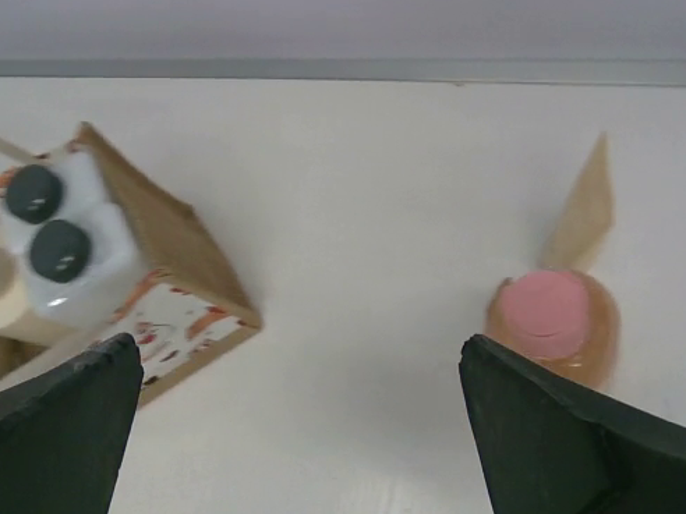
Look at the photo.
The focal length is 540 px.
Operator: From this vantage point, how far off is the surface at [17, 257]? Roughly is fine.
Robot: approximately 0.32 m
Operator: From the camera, how far is the surface at [57, 421]? Roughly is fine.
Robot: approximately 0.09 m
Operator: Depth comparison between the surface at [109, 419] and the surface at [653, 452]: which is farther?
Robot: the surface at [109, 419]
Operator: Which is closest to the camera between the surface at [34, 341] and the surface at [573, 42]?
Robot: the surface at [34, 341]
Operator: the surface at [325, 107] further than 0.8 m from cam
(yes/no)
Robot: no
Operator: Could you tell me how far apart the surface at [17, 257] and the surface at [57, 421] really are? Roughly is fine.
Robot: approximately 0.27 m
